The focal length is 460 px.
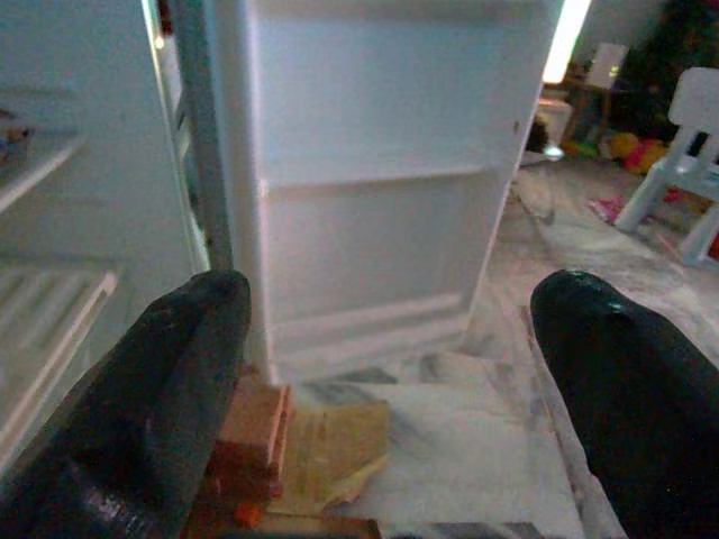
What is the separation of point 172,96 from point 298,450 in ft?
2.281

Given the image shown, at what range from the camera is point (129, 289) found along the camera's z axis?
611 mm

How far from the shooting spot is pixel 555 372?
95 millimetres

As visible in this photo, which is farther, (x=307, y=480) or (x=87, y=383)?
(x=307, y=480)

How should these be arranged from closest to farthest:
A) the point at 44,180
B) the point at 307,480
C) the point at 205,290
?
the point at 205,290 → the point at 44,180 → the point at 307,480

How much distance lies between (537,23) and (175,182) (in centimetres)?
41.8

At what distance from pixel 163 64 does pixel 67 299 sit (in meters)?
0.286

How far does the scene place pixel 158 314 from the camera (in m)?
0.074

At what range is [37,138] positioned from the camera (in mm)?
478

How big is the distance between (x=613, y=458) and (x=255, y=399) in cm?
75.6

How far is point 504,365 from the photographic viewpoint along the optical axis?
1.159 meters

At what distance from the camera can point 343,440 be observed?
36.38 inches

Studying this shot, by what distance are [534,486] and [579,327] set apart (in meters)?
0.975

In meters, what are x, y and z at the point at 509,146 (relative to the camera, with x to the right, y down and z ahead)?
(0.165, -0.138, 0.511)

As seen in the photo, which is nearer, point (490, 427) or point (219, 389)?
point (219, 389)

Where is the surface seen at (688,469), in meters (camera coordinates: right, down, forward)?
(0.043, 0.027, 0.061)

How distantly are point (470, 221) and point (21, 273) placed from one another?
1.823 ft

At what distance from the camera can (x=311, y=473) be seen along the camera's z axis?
0.872 metres

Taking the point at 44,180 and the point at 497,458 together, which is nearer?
the point at 44,180

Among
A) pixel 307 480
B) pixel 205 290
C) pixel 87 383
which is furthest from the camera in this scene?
pixel 307 480

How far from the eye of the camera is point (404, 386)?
1.070m

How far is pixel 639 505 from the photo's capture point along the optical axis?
0.069 meters

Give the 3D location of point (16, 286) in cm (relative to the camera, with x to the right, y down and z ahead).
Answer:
(-40.4, 2.0, 53.3)
